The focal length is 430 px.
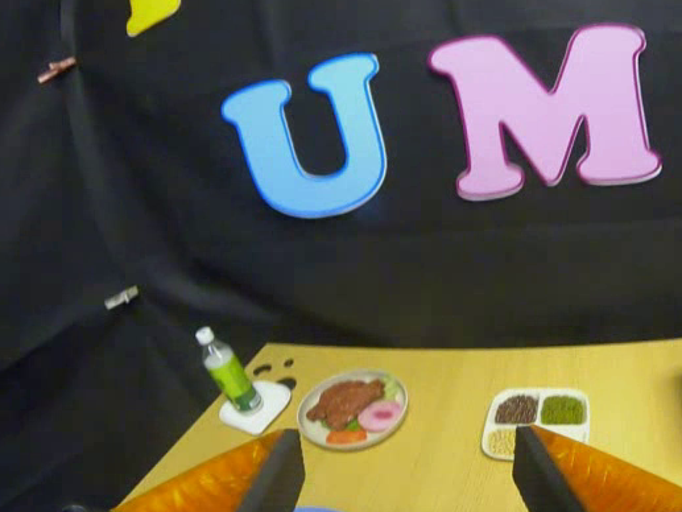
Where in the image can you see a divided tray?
[536,420]

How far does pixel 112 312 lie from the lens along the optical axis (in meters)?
1.071

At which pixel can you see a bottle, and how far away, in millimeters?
(228,371), 750 millimeters

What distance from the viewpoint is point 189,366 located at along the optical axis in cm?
117.3

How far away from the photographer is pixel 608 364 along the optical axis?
2.051 feet

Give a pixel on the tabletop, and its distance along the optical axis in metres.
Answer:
[439, 502], 0.476 metres

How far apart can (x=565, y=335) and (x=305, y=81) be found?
745mm

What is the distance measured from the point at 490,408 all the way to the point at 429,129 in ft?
1.742

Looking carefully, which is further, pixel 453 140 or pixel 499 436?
pixel 453 140

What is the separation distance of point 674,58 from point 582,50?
0.158 meters

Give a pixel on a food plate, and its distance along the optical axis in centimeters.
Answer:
(352,409), 69.1 centimeters

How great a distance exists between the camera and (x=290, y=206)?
86.6 cm

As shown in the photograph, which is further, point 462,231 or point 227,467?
point 462,231

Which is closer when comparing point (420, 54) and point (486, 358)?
point (420, 54)

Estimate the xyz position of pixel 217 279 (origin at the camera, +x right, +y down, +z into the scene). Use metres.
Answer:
(-0.313, 0.064, 1.057)

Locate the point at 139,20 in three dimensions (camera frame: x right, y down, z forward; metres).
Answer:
(-0.518, -0.646, 0.815)

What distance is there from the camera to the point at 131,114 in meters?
0.939

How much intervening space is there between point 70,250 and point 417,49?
0.987m

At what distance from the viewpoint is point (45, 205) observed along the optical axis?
938 millimetres

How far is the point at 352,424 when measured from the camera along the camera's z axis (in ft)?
2.192

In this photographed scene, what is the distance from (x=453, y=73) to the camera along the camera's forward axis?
622 millimetres
